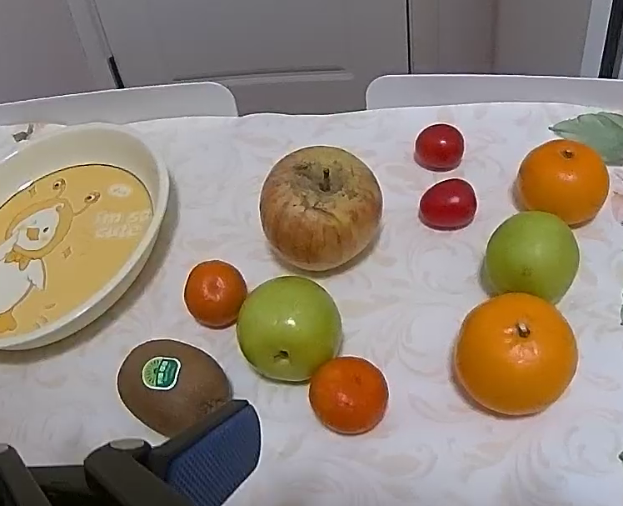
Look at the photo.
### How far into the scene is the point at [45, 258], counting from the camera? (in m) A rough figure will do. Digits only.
0.42

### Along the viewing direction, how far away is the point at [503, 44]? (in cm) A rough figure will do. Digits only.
114

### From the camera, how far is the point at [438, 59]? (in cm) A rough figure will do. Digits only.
139

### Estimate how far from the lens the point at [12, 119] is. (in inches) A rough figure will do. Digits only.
21

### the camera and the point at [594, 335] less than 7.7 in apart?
no

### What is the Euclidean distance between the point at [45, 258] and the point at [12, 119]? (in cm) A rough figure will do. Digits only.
18

